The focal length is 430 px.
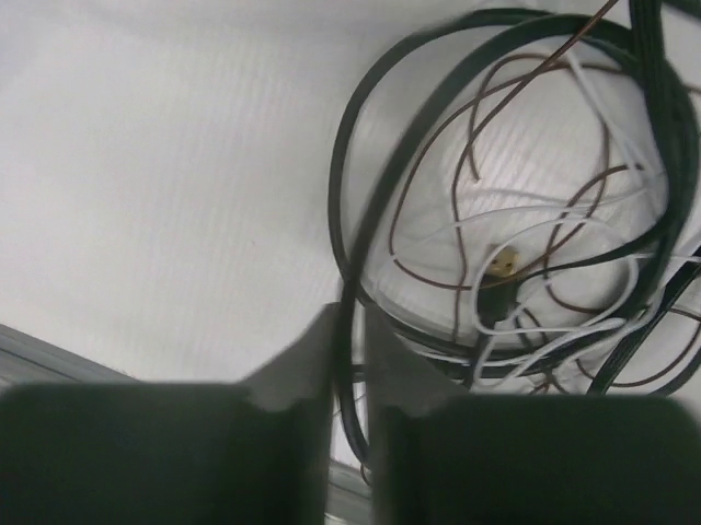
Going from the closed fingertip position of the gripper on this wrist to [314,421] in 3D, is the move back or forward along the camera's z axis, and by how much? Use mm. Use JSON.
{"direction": "back", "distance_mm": 74}

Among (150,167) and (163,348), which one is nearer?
(150,167)

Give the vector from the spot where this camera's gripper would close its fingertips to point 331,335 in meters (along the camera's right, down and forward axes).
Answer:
(-0.005, 0.002, -0.034)

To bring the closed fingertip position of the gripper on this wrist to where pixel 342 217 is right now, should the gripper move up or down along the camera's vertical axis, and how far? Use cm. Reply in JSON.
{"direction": "up", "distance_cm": 3.8}

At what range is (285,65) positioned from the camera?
0.601ft

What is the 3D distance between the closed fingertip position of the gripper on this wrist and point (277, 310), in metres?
0.079

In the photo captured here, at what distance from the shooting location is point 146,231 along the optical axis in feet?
0.690

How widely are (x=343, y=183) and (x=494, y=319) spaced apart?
96 mm

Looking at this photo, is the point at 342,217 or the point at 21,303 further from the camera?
the point at 21,303

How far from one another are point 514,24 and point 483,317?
0.126m

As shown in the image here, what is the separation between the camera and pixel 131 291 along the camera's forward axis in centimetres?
22.2

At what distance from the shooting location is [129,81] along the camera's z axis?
0.620 ft

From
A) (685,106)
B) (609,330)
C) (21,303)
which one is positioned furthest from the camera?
(21,303)

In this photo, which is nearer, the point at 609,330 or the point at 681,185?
the point at 681,185

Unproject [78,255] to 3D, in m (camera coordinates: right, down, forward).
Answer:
(-0.142, -0.003, 0.217)

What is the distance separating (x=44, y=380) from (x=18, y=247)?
0.081 m

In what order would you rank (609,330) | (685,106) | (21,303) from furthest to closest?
(21,303), (609,330), (685,106)

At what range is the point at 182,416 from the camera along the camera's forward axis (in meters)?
0.033

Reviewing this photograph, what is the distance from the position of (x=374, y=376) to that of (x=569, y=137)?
15.2 centimetres

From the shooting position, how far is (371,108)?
0.186 metres

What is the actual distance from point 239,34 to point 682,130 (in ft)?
0.615

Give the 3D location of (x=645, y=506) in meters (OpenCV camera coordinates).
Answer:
(0.019, 0.017, 0.029)

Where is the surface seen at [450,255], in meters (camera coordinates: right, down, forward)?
(0.044, -0.003, 0.202)

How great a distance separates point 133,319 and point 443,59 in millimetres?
199

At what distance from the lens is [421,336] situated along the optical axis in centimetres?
21.1

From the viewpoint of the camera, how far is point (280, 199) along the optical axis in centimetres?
20.0

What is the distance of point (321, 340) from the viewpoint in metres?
0.107
